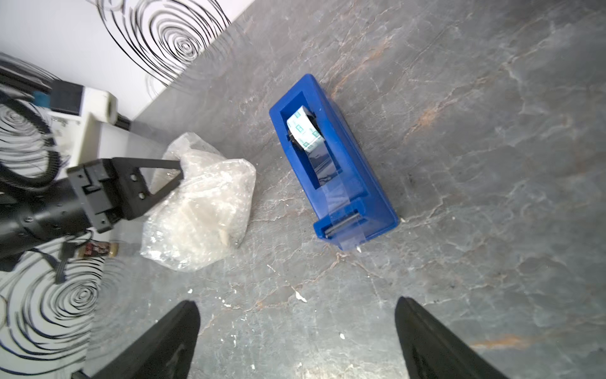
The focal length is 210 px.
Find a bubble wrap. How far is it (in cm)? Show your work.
Location: (203, 183)
Edges: (168, 196), (247, 224)
Apparent size = sqrt((247 - 168)^2 + (224 - 196)^2) = 84 px
True size: about 9.8 cm
Distance from the camera = focal length * true size / apparent size = 210 * 9.8 / 84 = 24.5 cm
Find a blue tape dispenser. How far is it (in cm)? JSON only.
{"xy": [331, 164], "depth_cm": 18.8}
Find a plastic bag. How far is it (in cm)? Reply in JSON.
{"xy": [200, 215], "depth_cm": 24.9}
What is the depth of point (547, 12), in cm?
16.4
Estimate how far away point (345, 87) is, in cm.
25.8
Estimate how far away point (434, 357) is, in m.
0.071
